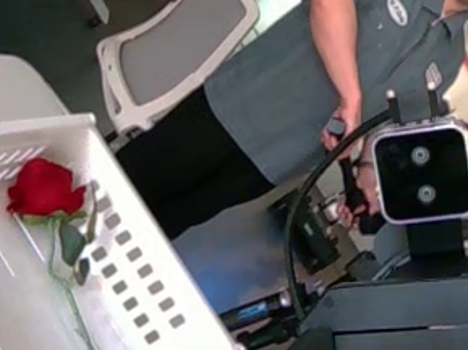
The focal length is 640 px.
Before I do anything, I need to know how wide the red rose @ (39, 183) is.
8.3 cm
